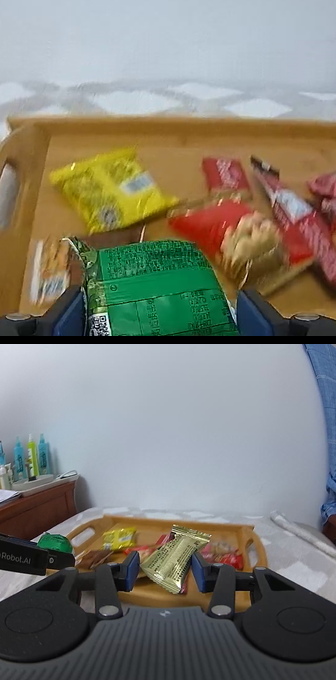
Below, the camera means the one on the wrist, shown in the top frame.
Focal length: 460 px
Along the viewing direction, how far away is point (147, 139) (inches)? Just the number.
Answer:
17.1
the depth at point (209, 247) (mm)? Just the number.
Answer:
285
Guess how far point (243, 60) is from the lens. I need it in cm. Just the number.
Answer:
65.7
